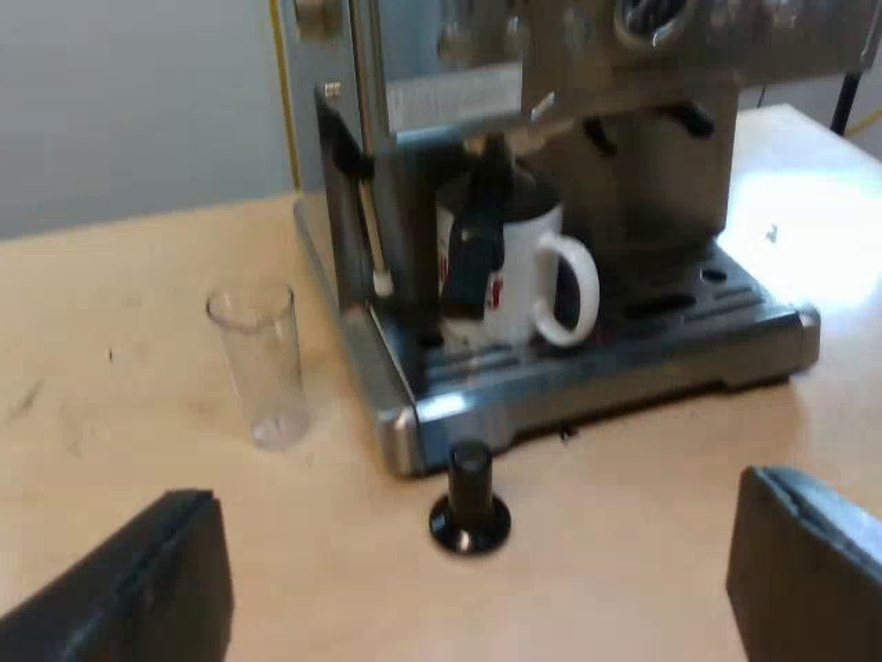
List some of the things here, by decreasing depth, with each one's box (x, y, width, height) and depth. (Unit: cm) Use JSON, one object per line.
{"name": "clear glass", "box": [207, 283, 102, 167], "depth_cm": 53.9}
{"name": "white mug", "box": [437, 204, 162, 144], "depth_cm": 53.3}
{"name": "black coffee tamper", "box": [429, 441, 82, 115], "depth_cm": 48.9}
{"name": "silver espresso machine", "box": [285, 0, 597, 476], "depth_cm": 44.6}

